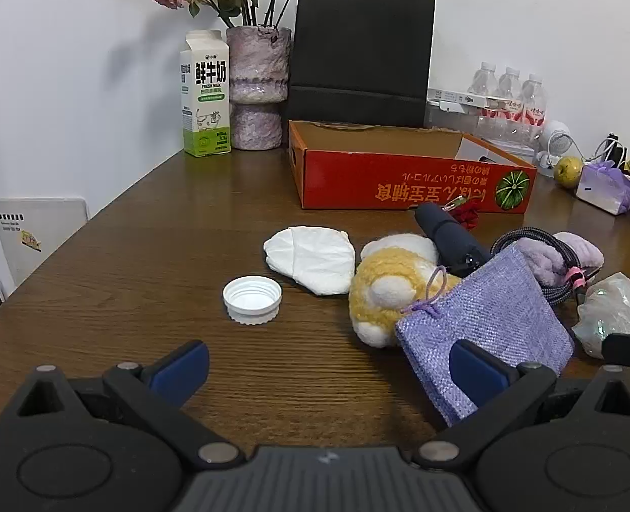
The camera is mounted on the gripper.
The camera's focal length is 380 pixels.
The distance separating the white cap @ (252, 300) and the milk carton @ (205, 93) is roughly 0.492 m.
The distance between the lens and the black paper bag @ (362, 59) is 0.613 m.
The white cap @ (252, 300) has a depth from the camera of 0.254 m.
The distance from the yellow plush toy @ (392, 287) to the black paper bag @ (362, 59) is 0.552 m.
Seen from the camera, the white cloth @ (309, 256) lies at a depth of 0.313 m.
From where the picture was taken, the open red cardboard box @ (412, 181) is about 0.436 m away.
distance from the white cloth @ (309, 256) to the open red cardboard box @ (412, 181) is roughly 0.195 m
